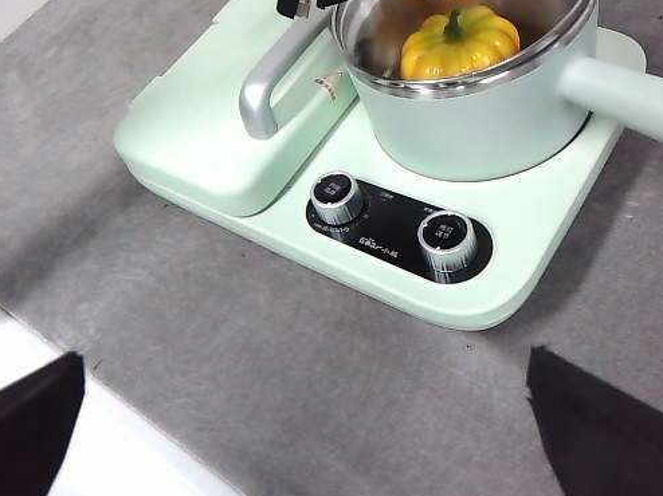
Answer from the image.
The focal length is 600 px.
distance from camera to the grey mat located at 203,349	45.5 cm
the pumpkin located at 459,43 depth estimate	40.1 cm
pixel 561,63 or pixel 250,420 farther away	pixel 250,420
pixel 623,459 z distance from camera	9.4 cm
the grey mat located at 203,349 / the pumpkin located at 459,43 distance	28.4 cm
